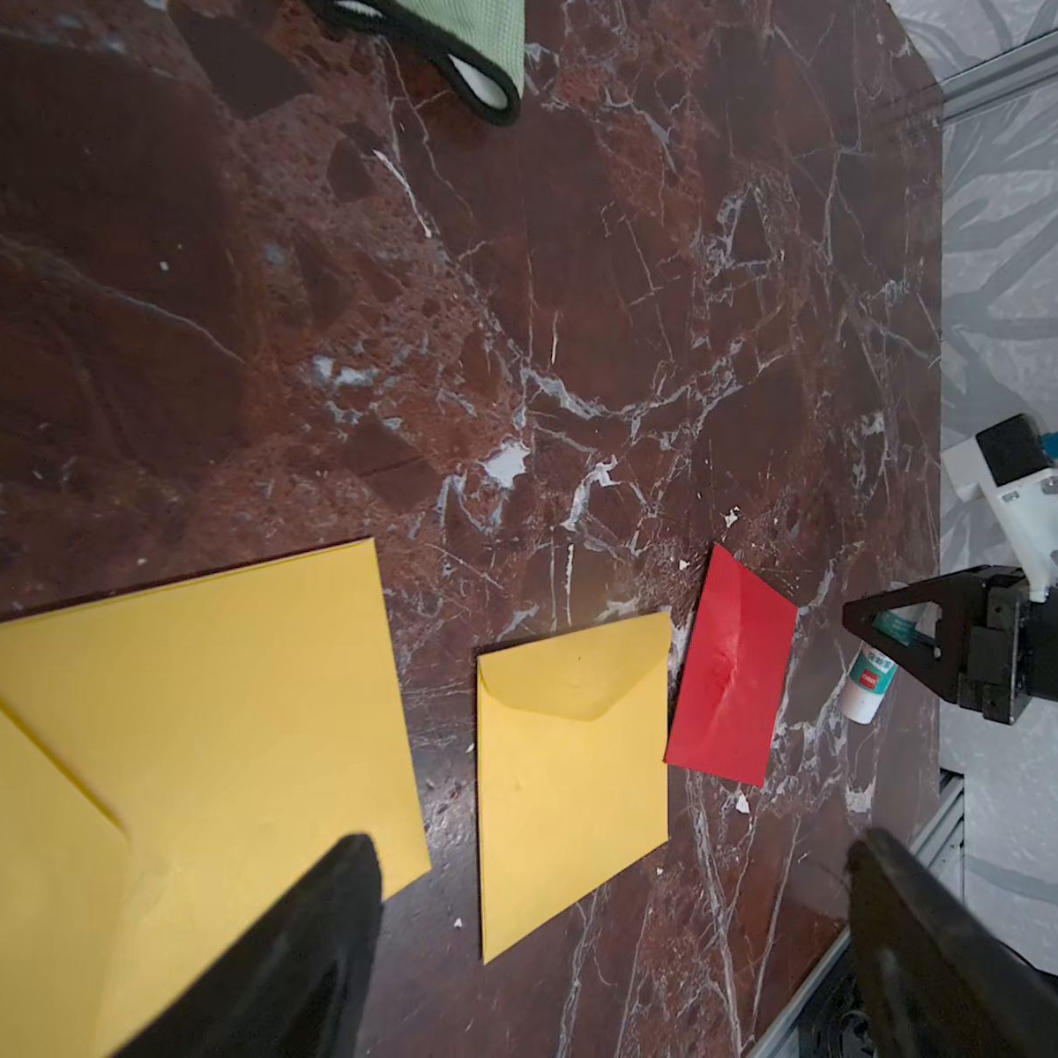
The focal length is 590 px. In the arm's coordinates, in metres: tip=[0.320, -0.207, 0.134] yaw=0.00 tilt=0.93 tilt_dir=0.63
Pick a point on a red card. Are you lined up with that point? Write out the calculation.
Red card: pixel (744, 622)
Spot straight below the gripper: (318, 713)
Error right in the image ~ 0.237 m
Error up in the image ~ 0.003 m
Image right, in the arm's axes = (cos(yaw), sin(yaw)) = (cos(0.00), sin(0.00)) = (1.000, 0.000)
Image up, in the arm's axes = (-sin(yaw), cos(yaw)) = (0.000, 1.000)
Move = error right * image right + error up * image up = 0.237 * (1.000, 0.000) + 0.003 * (0.000, 1.000) = (0.237, 0.003) m
New position = tip + move = (0.320, -0.207) + (0.237, 0.003) = (0.557, -0.204) m
Distance to move = sqrt(0.237**2 + 0.003**2) = 0.237 m
Lined up (within 0.02 m)? 0.237 >= 0.02, so no
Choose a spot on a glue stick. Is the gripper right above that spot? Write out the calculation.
Glue stick: pixel (874, 666)
Spot straight below the gripper: (318, 713)
Error right in the image ~ 0.346 m
Error up in the image ~ -0.032 m (as if seen from straight overhead; perspective puts the point's pixel above the landing spot)
Image right, in the arm's axes = (cos(yaw), sin(yaw)) = (cos(0.00), sin(0.00)) = (1.000, 0.000)
Image up, in the arm's axes = (-sin(yaw), cos(yaw)) = (0.000, 1.000)
Move = error right * image right + error up * image up = 0.346 * (1.000, 0.000) + (-0.032) * (0.000, 1.000) = (0.346, -0.032) m
New position = tip + move = (0.320, -0.207) + (0.346, -0.032) = (0.666, -0.239) m
Distance to move = sqrt(0.346**2 + (-0.032)**2) = 0.347 m
Lined up (within 0.02 m)? 0.347 >= 0.02, so no
